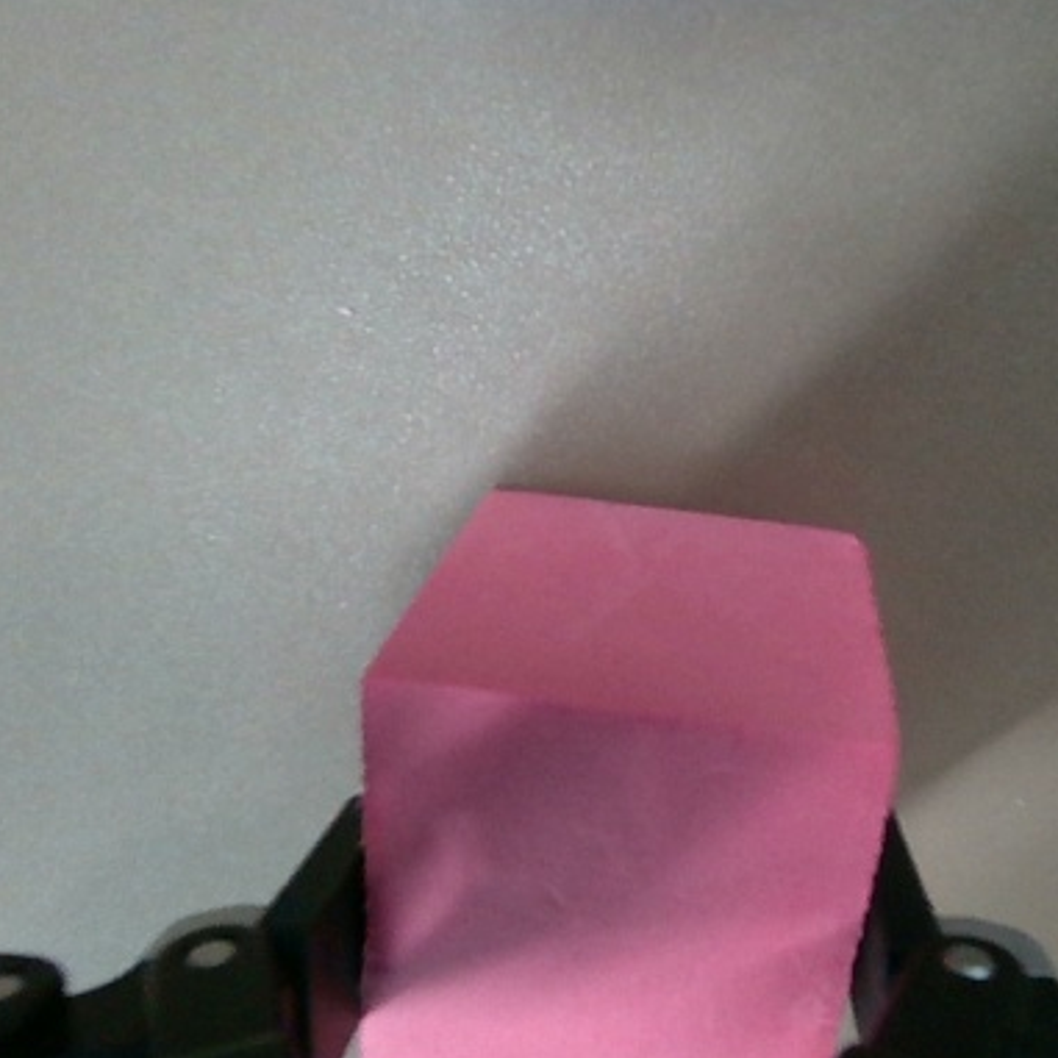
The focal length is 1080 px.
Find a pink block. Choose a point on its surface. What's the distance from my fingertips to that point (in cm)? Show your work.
Where the fingertips would meet: at (618, 882), depth ≈ 16.4 cm
Pink block: at (631, 734), depth ≈ 11.7 cm
Forward = object depth - fingertip depth = 11.7 - 16.4 = -4.7 cm
Right of the fingertips ≈ 0.4 cm
Down from the fingertips ≈ -3.4 cm
Distance = √(forward² + right² + down²) = √((-4.7)² + 0.4² + (-3.4)²) = 5.8 cm
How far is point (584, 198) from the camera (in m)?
0.15
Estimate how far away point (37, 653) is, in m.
0.19
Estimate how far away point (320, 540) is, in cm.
17.6
